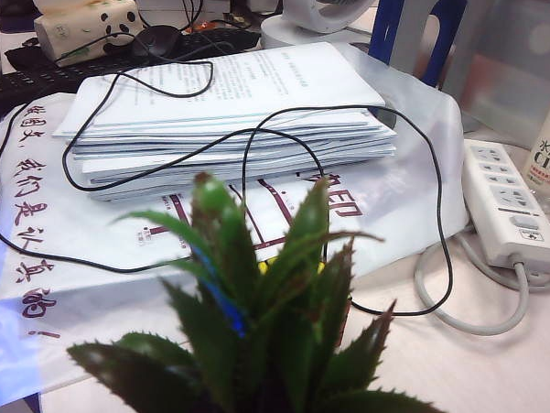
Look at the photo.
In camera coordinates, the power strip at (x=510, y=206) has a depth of 0.38 meters.
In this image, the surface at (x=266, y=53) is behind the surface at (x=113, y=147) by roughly 0.17 meters.
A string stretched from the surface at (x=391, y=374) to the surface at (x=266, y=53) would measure 0.43 meters.
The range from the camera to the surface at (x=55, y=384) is 0.28 meters.
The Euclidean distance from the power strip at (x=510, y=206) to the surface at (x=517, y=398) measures 0.17 meters.
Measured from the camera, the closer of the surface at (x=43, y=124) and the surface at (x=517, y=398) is the surface at (x=517, y=398).
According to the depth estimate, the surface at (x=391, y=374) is 0.30 meters from the camera.
